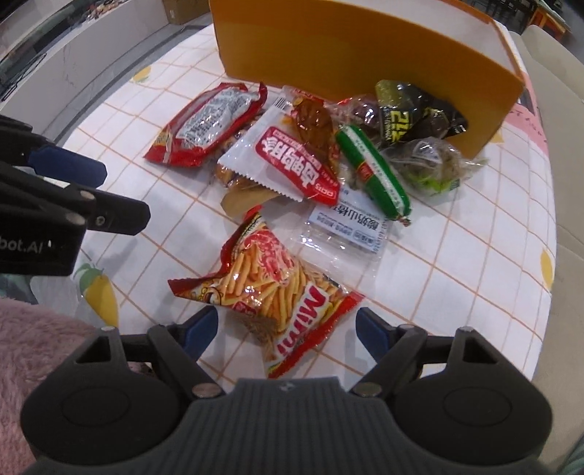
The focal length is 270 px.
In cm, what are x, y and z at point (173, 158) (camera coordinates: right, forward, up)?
(-9.7, 21.0, 7.4)

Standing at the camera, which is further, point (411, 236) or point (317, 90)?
point (317, 90)

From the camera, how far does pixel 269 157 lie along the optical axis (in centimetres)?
16.4

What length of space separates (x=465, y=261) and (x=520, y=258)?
0.247 ft

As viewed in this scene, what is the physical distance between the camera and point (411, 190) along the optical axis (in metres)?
0.217

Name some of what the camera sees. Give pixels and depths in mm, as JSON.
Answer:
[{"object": "Mimi stick-snack bag", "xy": [274, 292], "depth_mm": 143}]

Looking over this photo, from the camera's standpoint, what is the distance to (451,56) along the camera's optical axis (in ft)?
0.470

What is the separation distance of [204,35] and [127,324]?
0.423 m

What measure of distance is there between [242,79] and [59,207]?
0.275 meters

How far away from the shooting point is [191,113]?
21.1 centimetres

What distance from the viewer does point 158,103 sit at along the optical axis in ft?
0.866

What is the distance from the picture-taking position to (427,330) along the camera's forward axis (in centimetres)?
17.7

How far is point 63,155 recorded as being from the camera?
0.117 m

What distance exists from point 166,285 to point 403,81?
258 mm

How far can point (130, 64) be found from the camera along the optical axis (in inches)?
38.91

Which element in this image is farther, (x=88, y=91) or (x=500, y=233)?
(x=88, y=91)

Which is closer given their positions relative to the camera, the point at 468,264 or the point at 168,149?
the point at 468,264

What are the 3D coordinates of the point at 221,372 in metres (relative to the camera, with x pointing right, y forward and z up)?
(-0.046, 0.171, -0.086)
